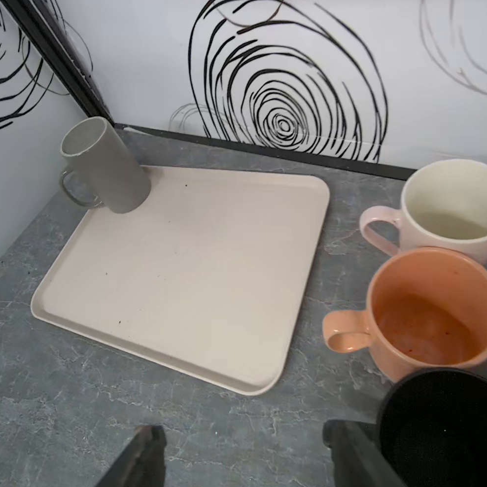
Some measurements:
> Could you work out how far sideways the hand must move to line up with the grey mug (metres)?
left 0.199 meters
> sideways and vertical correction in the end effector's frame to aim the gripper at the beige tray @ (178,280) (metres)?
left 0.086 meters, then down 0.139 meters
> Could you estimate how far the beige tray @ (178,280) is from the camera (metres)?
about 0.430 meters
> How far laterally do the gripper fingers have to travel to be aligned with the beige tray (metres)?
left 0.086 meters
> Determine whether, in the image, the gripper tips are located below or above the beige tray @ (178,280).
below
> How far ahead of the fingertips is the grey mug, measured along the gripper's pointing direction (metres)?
about 0.393 meters
